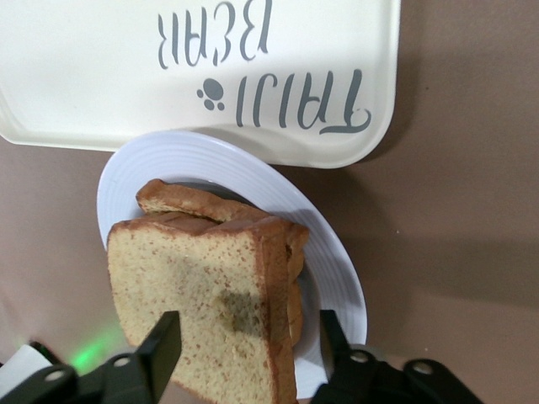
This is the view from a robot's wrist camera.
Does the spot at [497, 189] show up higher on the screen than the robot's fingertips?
yes
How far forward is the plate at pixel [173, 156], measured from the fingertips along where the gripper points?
4.0 cm
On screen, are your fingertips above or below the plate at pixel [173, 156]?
below
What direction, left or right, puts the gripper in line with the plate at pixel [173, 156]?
left
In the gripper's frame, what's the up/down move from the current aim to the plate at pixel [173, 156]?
up by 8.4 cm
